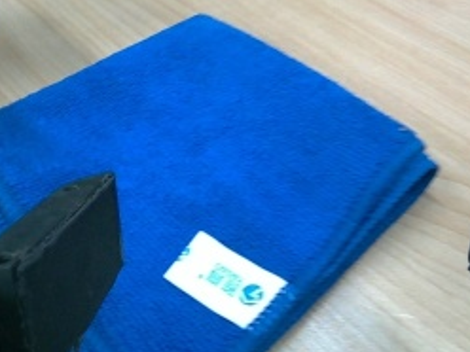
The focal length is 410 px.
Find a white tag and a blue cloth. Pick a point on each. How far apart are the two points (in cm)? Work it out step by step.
White tag: at (213, 273), depth ≈ 13.8 cm
Blue cloth: at (254, 158), depth ≈ 16.7 cm
Difference across the image ≈ 4.2 cm
Depth difference = 16.7 - 13.8 = 2.9 cm
Total distance = sqrt(difference across the image^2 + depth difference^2) = sqrt(4.2^2 + 2.9^2) = 5.1 cm
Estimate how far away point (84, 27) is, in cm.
26.5
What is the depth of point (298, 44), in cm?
23.6
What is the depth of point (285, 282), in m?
0.135
